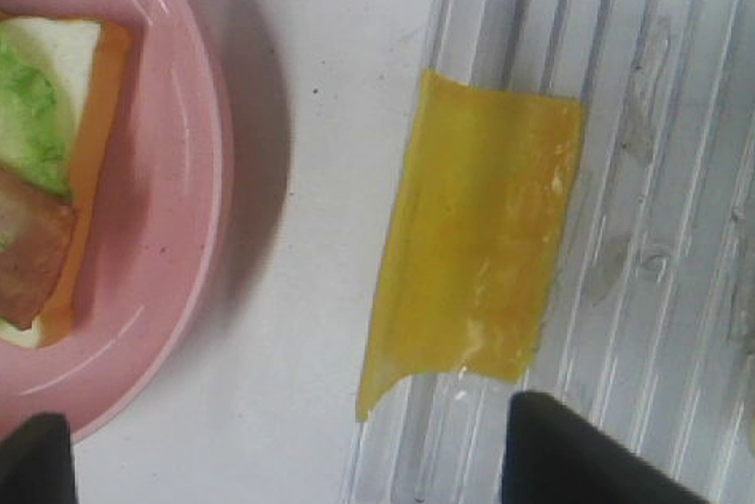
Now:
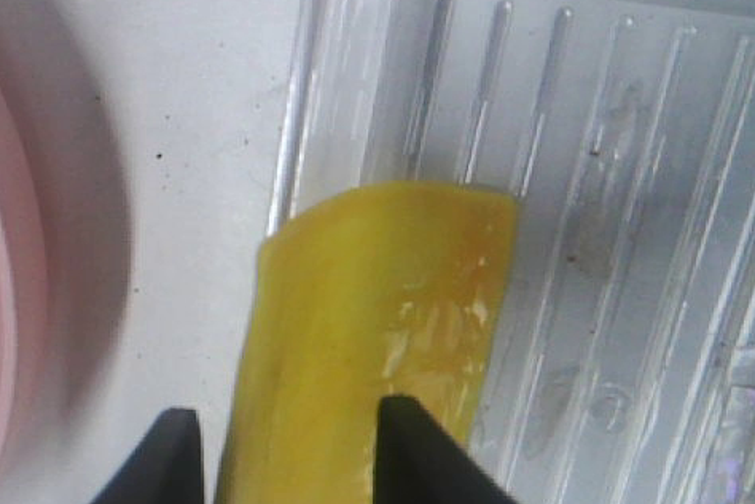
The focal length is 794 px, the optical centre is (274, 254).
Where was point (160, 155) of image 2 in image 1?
[316, 90]
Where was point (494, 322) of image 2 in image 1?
[567, 199]
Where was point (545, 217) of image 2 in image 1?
[603, 120]
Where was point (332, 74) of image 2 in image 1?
[446, 24]
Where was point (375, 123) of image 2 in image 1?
[477, 57]
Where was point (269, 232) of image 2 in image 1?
[396, 143]
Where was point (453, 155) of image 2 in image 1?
[535, 77]
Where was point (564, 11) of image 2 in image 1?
out of view
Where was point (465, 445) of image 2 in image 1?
[545, 300]
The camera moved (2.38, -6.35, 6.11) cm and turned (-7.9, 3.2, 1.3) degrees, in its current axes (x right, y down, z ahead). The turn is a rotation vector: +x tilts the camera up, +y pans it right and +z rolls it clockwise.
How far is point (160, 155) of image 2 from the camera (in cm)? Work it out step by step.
Same point in image 1: (316, 90)
Lens distortion: small
With the camera's turn undone = (316, 90) rotated by (7.9, -3.2, -1.3) degrees = (267, -28)
Disparity in y = -28 - 155 = -183 px
Pixels from centre = -28 - 254 = -282 px
Depth = (focal length · move down - pixels from centre · move ahead) / disparity = (794 · (-6.35) - (-282) · 6.11) / (-183) = (-5041.9 - (-1723.02)) / (-183) = -3318.88 / (-183) = 18.1 cm
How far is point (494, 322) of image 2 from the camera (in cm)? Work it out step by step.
Same point in image 1: (567, 199)
Lens distortion: small
With the camera's turn undone = (567, 199) rotated by (7.9, -3.2, -1.3) degrees = (520, 83)
Disparity in y = 83 - 322 = -239 px
Pixels from centre = 83 - 254 = -171 px
Depth = (focal length · move down - pixels from centre · move ahead) / disparity = (794 · (-6.35) - (-171) · 6.11) / (-239) = (-5041.9 - (-1044.81)) / (-239) = -3997.09 / (-239) = 16.7 cm
